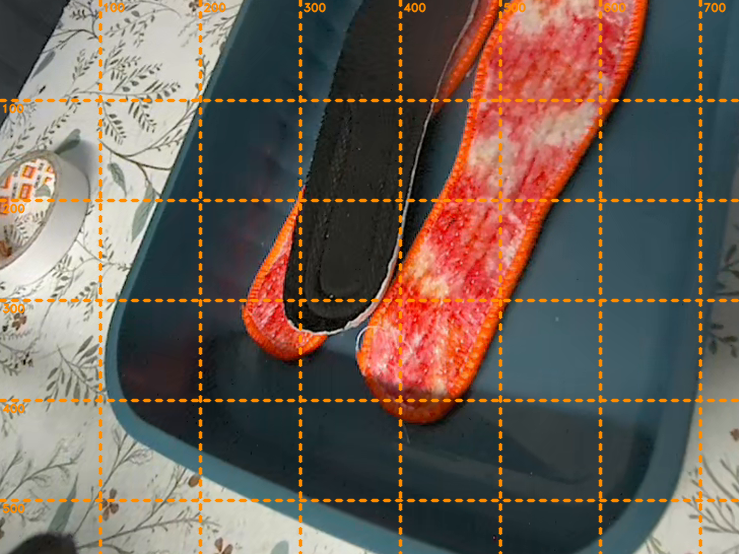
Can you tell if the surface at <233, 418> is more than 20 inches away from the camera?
No.
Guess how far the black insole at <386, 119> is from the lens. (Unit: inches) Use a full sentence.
In this image, the depth of the black insole at <386, 119> is roughly 13.6 inches.
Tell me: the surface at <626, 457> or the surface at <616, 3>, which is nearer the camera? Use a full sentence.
For the surface at <626, 457> versus the surface at <616, 3>, closer to the camera is the surface at <626, 457>.
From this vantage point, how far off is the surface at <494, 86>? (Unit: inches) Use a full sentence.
The camera sees the surface at <494, 86> at a depth of 12.8 inches.
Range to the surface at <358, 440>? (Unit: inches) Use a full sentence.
The camera sees the surface at <358, 440> at a depth of 12.4 inches.
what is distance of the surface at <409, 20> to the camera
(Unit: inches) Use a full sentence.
The depth of the surface at <409, 20> is 14.0 inches.
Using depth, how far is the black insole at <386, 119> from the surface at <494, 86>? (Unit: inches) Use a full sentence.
A straight line from the black insole at <386, 119> to the surface at <494, 86> would be 2.3 inches long.
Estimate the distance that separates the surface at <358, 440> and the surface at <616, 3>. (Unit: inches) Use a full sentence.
Between the surface at <358, 440> and the surface at <616, 3>, the distance is 8.8 inches.
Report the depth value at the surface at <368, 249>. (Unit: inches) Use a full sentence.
Looking through the camera, the surface at <368, 249> is about 12.9 inches away.
